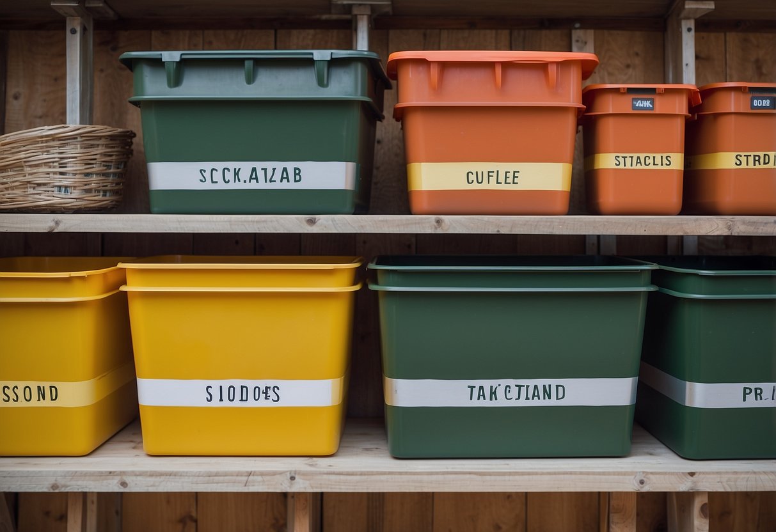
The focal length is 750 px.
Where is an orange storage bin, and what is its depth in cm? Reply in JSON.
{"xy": [490, 128], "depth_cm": 132.9}
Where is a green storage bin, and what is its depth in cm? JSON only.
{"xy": [510, 354], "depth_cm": 131.6}
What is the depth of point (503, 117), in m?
1.328
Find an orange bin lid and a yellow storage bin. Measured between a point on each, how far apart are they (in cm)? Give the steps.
Orange bin lid: at (495, 57), depth ≈ 130.5 cm
Yellow storage bin: at (240, 272), depth ≈ 129.7 cm
Offset in the image plane ≈ 58.1 cm
Depth offset = 130.5 - 129.7 = 0.8 cm
Distance = √(offset in the image plane² + depth offset²) = √(58.1² + 0.8²) = 58.1 cm
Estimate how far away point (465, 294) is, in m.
1.308
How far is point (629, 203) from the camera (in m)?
1.364
